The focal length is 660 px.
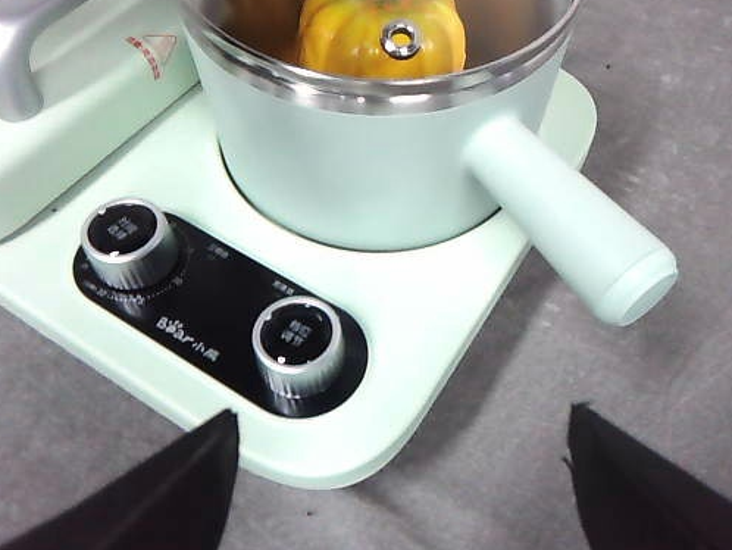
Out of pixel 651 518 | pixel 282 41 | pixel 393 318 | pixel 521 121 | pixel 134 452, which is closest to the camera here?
pixel 651 518

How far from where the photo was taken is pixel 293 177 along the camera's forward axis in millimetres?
263

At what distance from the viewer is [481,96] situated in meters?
0.226

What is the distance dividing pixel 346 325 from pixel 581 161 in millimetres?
149

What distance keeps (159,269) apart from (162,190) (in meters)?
0.051

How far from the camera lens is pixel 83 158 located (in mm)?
304

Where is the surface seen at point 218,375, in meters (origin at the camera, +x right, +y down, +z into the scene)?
(-0.056, 0.038, 0.256)

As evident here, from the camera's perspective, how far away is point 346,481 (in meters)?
0.245

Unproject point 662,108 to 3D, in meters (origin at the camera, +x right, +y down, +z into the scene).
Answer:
(0.191, -0.108, 0.419)

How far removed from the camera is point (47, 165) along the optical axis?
29.0 cm

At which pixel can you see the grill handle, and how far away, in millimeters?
[30,38], 271 millimeters

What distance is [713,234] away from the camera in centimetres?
36.3

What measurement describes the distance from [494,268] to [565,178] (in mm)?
67

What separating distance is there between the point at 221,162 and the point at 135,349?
0.331 ft

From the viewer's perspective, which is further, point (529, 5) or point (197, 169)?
point (197, 169)

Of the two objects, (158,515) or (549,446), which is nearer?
(158,515)

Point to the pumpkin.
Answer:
(382, 19)

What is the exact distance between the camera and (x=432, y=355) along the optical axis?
0.262 metres

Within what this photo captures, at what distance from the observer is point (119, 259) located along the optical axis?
262mm
